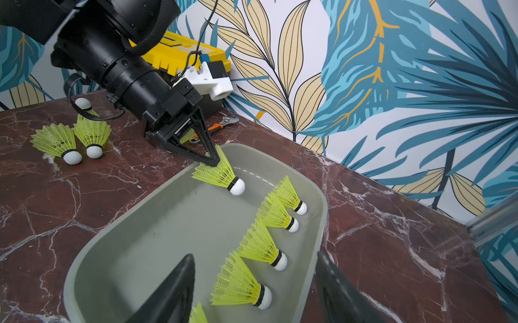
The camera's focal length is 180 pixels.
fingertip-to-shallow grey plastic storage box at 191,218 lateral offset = Left 12 centimeters
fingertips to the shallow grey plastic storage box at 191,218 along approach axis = 19 centimeters
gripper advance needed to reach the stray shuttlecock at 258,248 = 13 centimeters
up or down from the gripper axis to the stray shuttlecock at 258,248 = Down
